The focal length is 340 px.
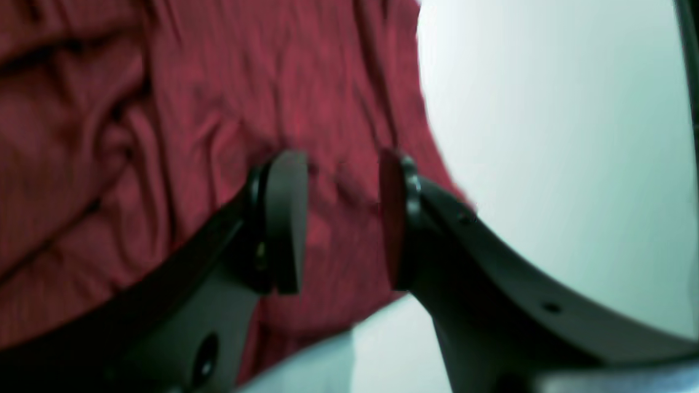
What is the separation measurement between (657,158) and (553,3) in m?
0.20

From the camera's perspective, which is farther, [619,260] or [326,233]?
[619,260]

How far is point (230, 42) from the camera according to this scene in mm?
181

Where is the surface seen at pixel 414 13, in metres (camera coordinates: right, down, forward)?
(0.044, -0.123, 0.225)

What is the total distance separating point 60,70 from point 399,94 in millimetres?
180

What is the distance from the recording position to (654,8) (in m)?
0.35

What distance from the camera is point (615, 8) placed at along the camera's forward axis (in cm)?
32.5

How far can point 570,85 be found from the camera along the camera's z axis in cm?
29.3

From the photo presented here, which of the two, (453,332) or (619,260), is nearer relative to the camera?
(453,332)

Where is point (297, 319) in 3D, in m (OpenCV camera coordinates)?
(-0.030, 0.069, 0.191)

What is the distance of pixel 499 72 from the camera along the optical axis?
0.844 feet

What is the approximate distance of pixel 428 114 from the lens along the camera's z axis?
0.23 metres

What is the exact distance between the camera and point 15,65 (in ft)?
0.47

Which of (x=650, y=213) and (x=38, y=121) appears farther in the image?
(x=650, y=213)

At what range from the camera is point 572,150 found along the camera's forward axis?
0.29 m

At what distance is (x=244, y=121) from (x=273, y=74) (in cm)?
3.2

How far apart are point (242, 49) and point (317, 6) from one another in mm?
55

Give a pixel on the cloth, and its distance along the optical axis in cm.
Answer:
(130, 89), 15.8 cm
